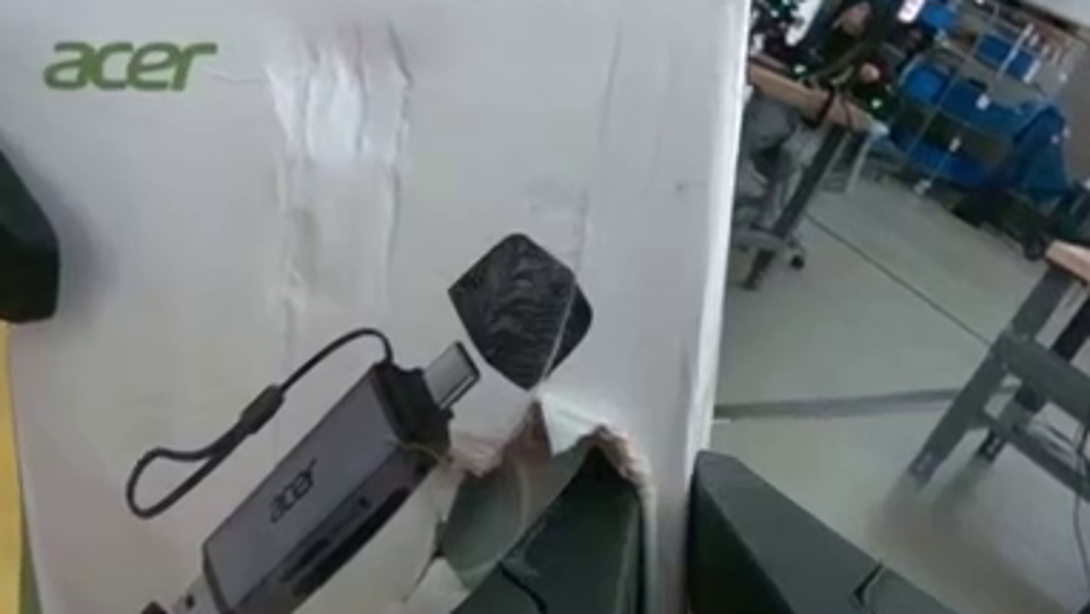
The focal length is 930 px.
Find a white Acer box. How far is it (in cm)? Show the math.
Location: (380, 164)
Edges: (11, 359), (713, 372)
Apparent span = √((713 - 11)² + (372 - 359)²) = 702 px
True span ≈ 7.8 cm
Depth = focal length · true span / apparent span = 930 · 7.8 / 702 = 10.3 cm
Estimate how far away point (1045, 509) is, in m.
3.040
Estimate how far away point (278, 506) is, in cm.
10.1
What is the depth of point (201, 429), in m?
0.102
